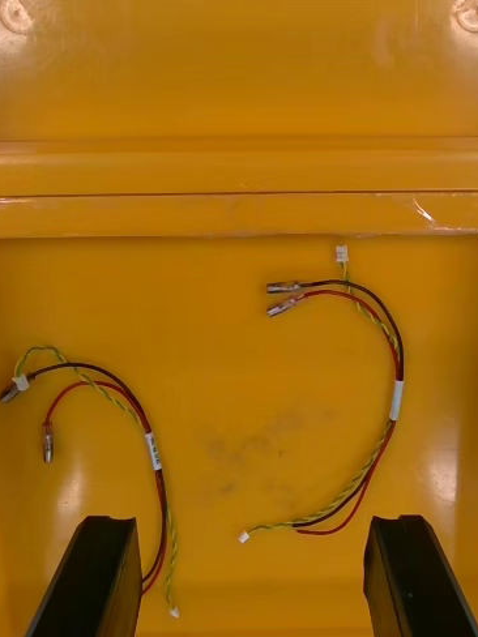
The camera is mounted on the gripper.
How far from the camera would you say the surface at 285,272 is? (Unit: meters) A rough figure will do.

Depth: 0.26 meters.

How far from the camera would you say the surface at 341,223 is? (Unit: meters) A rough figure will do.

Depth: 0.19 meters.

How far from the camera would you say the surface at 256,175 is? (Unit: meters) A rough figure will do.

Depth: 0.18 meters.

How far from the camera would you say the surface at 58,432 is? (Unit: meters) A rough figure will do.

Depth: 0.29 meters.

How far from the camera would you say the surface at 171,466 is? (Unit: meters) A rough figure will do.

Depth: 0.30 meters.

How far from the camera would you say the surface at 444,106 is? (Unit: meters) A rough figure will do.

Depth: 0.24 meters.

